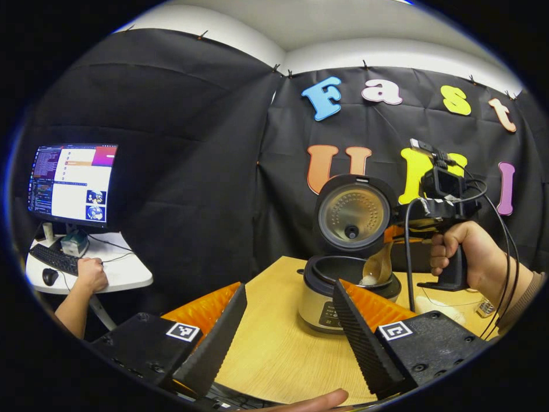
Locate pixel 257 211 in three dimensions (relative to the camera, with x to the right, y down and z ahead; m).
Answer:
(-0.094, 0.032, 0.987)

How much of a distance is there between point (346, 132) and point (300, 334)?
94.9 centimetres

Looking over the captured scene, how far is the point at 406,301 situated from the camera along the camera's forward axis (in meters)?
0.37

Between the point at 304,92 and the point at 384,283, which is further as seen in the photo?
the point at 304,92

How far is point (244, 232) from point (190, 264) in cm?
34.6

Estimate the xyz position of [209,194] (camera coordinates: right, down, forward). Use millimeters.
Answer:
(-310, -63, 842)

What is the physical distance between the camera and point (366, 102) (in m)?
0.75

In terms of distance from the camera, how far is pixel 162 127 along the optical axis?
0.63 metres

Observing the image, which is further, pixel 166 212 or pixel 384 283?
pixel 166 212

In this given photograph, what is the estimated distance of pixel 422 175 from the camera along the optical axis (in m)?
0.58

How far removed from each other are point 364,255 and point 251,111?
1.00m

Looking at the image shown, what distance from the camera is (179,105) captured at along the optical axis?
648 mm

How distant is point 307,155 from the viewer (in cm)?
90.7

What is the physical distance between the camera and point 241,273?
96.4 cm

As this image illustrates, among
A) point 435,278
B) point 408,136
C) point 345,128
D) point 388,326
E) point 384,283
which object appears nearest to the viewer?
point 388,326

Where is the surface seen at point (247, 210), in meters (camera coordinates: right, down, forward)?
(-0.143, 0.028, 0.974)

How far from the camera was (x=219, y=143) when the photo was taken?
844mm

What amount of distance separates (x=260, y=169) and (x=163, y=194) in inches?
20.76

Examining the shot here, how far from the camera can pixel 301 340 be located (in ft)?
0.86

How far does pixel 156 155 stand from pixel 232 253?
65.9 centimetres

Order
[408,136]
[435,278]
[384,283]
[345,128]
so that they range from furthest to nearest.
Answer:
[345,128] > [408,136] > [435,278] > [384,283]

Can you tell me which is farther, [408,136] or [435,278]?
[408,136]

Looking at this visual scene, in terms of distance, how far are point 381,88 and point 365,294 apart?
1.14 m
